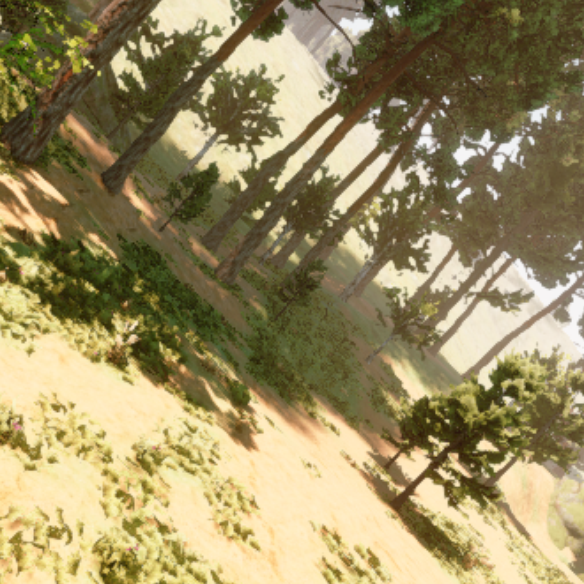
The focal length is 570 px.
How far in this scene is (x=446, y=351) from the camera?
66.3 m

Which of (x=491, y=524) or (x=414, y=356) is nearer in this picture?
(x=491, y=524)

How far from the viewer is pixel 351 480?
708 inches

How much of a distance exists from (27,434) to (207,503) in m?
3.22

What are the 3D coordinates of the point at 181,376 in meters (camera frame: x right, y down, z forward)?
(-2.63, 1.92, 13.00)

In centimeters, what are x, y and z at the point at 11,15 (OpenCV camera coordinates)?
(-994, -985, 1803)

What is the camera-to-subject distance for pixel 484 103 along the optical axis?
2930 centimetres

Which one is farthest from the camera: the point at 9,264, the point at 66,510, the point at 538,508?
the point at 538,508

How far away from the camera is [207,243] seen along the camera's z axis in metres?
30.4

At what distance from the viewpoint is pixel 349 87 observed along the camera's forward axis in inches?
1168

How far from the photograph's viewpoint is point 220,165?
46.2 metres

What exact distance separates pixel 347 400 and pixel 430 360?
2192 cm

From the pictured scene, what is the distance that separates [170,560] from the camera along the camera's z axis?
22.9 ft

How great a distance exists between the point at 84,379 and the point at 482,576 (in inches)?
628

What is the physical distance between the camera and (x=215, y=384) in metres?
14.3

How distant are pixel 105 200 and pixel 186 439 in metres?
10.9

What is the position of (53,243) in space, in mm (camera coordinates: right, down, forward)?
(-5779, -1177, 12854)

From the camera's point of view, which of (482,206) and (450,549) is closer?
(450,549)

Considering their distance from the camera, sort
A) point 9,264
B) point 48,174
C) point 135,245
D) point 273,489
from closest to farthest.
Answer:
point 9,264 → point 273,489 → point 48,174 → point 135,245

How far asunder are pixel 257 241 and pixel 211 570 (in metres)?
19.7

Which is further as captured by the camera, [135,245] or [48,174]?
[135,245]

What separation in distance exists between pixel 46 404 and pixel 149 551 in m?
2.59

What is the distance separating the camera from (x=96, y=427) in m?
8.50
